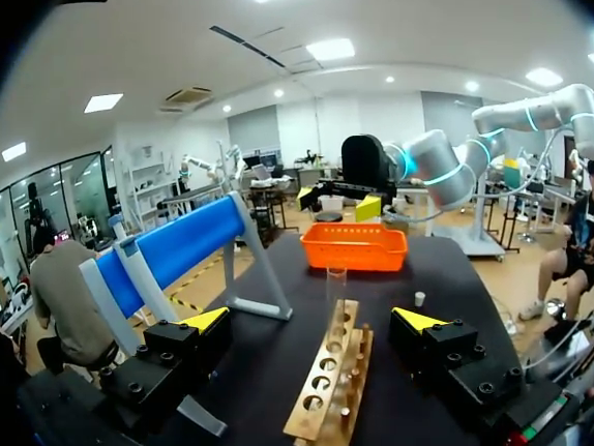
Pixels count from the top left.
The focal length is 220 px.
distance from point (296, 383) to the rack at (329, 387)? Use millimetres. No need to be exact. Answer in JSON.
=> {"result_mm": 117}
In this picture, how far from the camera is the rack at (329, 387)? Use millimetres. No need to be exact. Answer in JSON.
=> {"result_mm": 196}
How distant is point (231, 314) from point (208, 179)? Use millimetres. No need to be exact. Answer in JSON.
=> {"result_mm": 5474}
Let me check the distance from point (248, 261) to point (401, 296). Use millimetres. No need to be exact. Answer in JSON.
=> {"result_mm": 2132}
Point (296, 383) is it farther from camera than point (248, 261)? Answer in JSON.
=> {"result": false}
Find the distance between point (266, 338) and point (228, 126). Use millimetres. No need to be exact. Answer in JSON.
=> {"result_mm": 6791}
